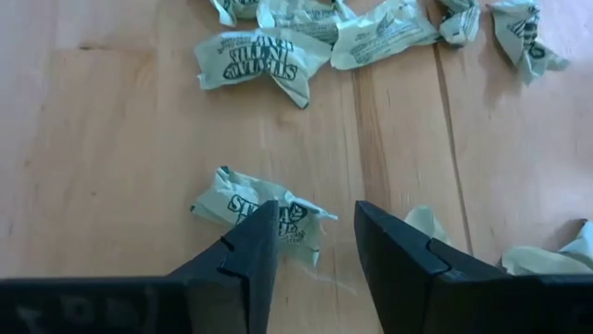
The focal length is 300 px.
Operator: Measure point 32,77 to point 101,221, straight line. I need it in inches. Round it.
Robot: 3 in
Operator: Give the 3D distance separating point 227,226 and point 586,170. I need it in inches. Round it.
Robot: 7 in
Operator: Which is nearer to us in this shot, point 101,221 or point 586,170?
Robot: Point 101,221
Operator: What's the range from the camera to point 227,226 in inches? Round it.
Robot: 5 in
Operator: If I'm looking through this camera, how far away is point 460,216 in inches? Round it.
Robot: 5 in
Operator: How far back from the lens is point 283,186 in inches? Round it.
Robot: 5 in
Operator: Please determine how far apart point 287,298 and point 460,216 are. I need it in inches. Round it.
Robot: 3 in
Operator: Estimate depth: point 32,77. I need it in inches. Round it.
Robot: 5 in
